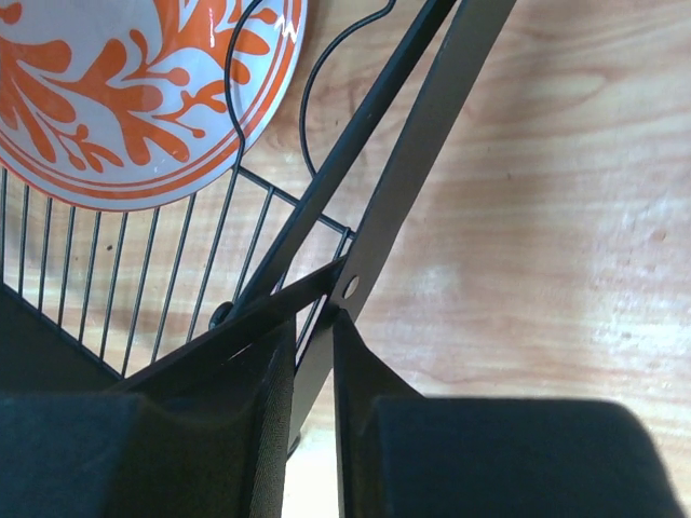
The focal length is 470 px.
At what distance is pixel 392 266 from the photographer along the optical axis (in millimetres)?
198

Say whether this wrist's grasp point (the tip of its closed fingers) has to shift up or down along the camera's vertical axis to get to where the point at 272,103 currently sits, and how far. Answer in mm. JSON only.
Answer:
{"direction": "up", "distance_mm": 80}

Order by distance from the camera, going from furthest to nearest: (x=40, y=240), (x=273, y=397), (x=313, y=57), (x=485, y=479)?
(x=40, y=240), (x=313, y=57), (x=273, y=397), (x=485, y=479)

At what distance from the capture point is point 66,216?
27.6 cm

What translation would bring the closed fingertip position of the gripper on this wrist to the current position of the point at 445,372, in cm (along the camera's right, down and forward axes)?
(5.3, 3.0, 5.3)

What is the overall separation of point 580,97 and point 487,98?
0.097 ft

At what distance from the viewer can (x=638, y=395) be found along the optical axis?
0.565ft

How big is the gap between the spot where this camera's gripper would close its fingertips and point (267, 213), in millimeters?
83

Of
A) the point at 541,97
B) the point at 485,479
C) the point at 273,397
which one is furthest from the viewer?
the point at 541,97

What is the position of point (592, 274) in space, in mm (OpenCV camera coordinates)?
(88, 6, 167)

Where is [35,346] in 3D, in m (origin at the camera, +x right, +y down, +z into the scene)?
(-0.194, 0.055, 0.283)

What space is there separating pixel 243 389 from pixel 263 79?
0.450ft

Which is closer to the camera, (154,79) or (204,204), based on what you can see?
(154,79)

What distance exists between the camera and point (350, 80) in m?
0.183

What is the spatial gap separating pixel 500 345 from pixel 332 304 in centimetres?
9.0

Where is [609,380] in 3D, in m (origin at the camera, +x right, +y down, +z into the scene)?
(0.098, 0.045, 0.175)

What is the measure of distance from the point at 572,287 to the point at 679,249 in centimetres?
3.5

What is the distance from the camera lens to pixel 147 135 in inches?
7.62

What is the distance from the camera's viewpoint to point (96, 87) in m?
0.186

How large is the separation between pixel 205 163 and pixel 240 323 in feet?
0.369

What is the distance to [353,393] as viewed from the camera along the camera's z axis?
80mm

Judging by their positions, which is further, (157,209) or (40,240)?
(40,240)

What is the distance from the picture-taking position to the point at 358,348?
107 millimetres

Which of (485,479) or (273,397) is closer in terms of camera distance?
(485,479)

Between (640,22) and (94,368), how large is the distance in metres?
0.326

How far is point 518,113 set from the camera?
0.162 m

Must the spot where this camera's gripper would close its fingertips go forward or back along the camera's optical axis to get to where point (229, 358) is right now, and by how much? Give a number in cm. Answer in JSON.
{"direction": "back", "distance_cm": 4.9}
